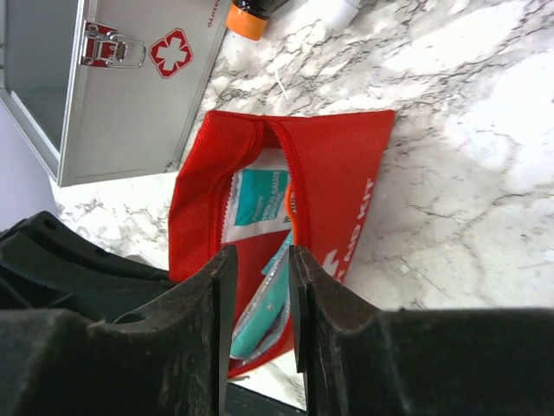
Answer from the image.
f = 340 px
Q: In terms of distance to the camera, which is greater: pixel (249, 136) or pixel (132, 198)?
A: Pixel (132, 198), I'd say.
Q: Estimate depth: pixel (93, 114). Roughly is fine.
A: I'd say 26 centimeters.
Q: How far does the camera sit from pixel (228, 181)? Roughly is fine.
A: 18 centimeters.
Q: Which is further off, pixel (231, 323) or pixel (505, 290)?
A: Pixel (505, 290) is the more distant one.
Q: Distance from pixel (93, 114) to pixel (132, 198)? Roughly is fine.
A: approx 20 centimeters
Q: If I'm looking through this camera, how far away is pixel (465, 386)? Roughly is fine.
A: It's about 3 centimeters away.
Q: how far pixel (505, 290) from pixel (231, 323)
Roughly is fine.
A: Looks like 17 centimeters.
